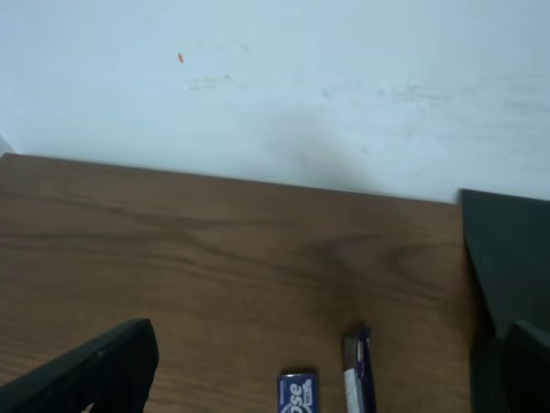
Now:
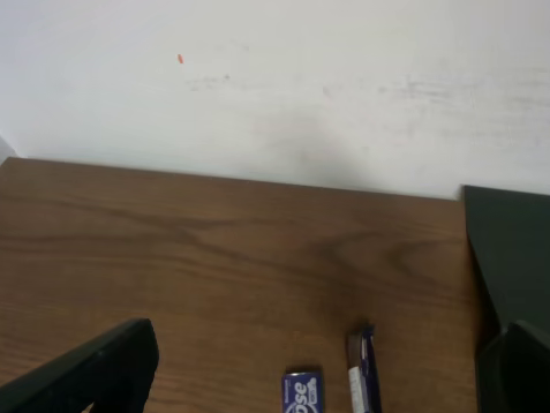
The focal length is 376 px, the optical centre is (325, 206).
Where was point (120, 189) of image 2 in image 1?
[118, 187]
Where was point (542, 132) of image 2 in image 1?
[540, 137]
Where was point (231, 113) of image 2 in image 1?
[230, 113]
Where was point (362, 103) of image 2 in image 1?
[362, 105]
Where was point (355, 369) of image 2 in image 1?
[351, 371]
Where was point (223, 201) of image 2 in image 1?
[220, 201]
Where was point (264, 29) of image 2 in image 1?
[265, 30]
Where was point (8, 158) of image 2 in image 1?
[5, 154]
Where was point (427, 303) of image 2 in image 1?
[423, 306]
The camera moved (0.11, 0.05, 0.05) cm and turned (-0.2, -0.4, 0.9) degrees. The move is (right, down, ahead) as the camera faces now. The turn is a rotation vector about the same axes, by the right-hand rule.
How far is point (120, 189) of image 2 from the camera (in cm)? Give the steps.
Match in image 1: (118, 187)
Lens distortion: small
Without the rotation = (118, 187) rotated by (0.2, 0.4, -0.9) degrees = (121, 189)
Parallax in x = 121 - 120 = 1 px, too small to triangulate
Depth by eye ≈ 54.6 cm
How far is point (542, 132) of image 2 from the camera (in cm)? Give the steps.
Match in image 1: (540, 137)
Lens distortion: small
Without the rotation = (540, 137) rotated by (0.2, 0.4, -0.9) degrees = (543, 132)
Parallax in x = 543 - 542 = 1 px, too small to triangulate
Depth by eye ≈ 45.9 cm
